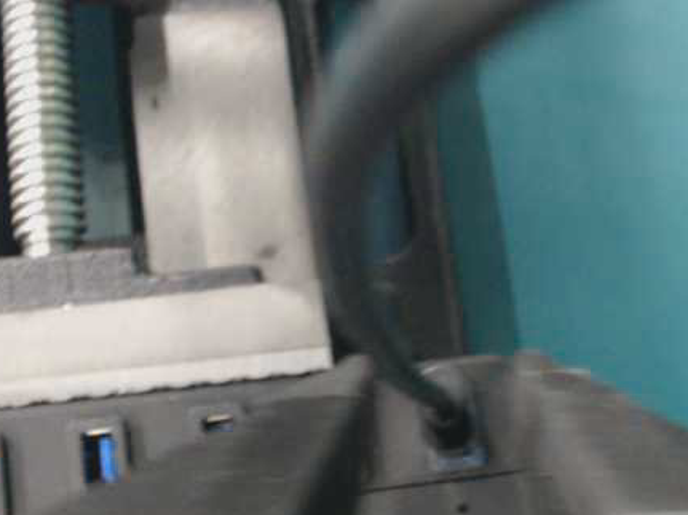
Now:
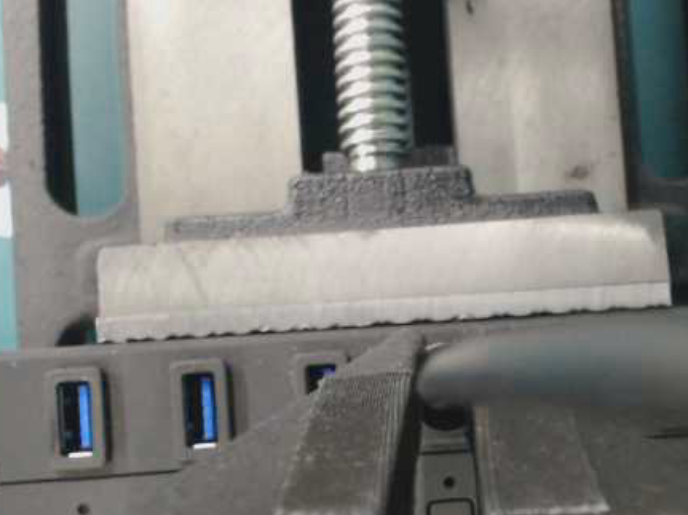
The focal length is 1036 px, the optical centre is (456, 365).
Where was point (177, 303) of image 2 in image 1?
out of view
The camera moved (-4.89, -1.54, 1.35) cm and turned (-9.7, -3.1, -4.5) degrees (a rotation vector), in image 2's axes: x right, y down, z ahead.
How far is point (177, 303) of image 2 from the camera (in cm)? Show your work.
Match in image 1: out of view, so can't triangulate
Depth ≈ 18.1 cm
